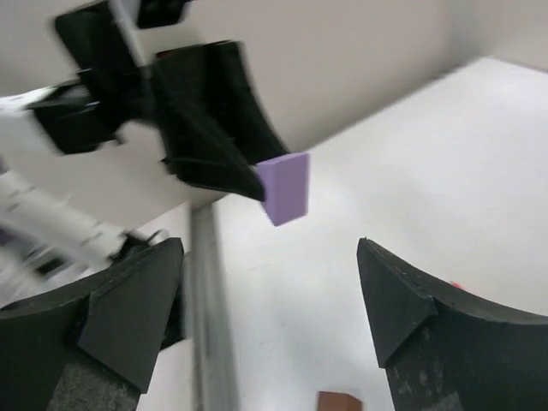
how much further does the gripper need to advance to be level with the pale purple block @ (284, 175)
In cm, please. Round it. Format: JSON
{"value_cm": 8}

